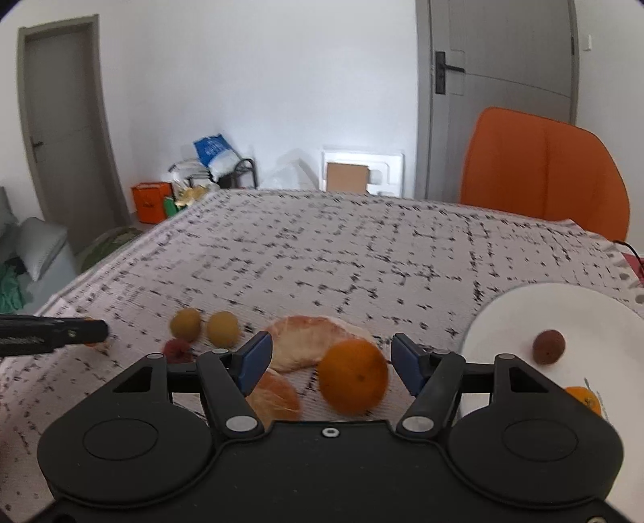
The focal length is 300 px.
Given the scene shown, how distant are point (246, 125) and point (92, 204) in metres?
1.521

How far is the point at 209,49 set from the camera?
1.433 m

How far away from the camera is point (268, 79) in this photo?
147.9 cm

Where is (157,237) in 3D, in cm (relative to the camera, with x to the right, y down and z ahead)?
(-23.9, -3.8, 36.5)

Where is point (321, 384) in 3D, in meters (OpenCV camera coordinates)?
(-0.005, 0.066, 0.157)

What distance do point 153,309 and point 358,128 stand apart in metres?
1.514

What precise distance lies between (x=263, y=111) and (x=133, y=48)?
139.8 cm

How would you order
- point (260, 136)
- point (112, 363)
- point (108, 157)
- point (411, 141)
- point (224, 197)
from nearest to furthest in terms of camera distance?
point (112, 363) < point (224, 197) < point (411, 141) < point (260, 136) < point (108, 157)

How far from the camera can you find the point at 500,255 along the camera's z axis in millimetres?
283

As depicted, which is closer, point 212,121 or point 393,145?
point 393,145

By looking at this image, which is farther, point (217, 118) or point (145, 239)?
point (217, 118)

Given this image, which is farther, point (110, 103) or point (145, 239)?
point (110, 103)

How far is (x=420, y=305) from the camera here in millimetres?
232

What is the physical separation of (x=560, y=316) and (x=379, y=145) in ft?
4.936

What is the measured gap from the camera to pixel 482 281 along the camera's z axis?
9.86 inches

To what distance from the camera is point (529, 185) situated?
54.2cm

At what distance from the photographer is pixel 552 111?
1059 mm

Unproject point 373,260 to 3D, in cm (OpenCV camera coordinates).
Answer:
(4.2, -0.6, 28.9)

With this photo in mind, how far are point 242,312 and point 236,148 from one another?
182.8 cm

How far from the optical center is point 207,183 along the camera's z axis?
182.6cm

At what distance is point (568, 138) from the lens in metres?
0.497

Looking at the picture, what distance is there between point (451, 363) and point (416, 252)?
0.732ft

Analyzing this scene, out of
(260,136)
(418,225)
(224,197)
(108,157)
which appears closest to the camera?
(418,225)
